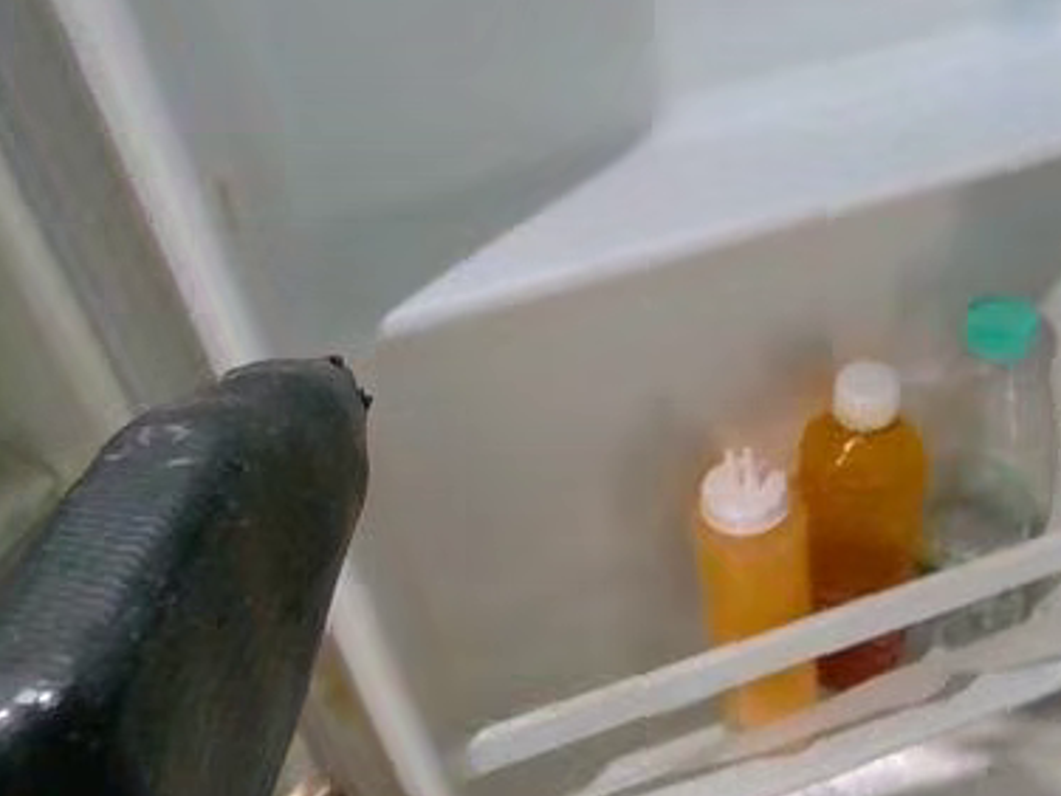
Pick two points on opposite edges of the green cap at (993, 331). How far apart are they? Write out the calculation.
True size ≈ 3.0 cm
Edges: (966, 331), (1037, 331)
Size in the image = 1037 − 966 = 71 px
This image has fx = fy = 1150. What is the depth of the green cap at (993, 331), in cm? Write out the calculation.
Distance = focal length × true size / size in the image = 1150 × 3.0 / 71 = 48.6 cm
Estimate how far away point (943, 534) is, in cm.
57.6
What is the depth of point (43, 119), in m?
0.360
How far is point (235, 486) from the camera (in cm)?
7.3
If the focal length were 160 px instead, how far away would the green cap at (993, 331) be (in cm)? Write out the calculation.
Distance = focal length × true size / size in the image = 160 × 3.0 / 71 = 6.8 cm
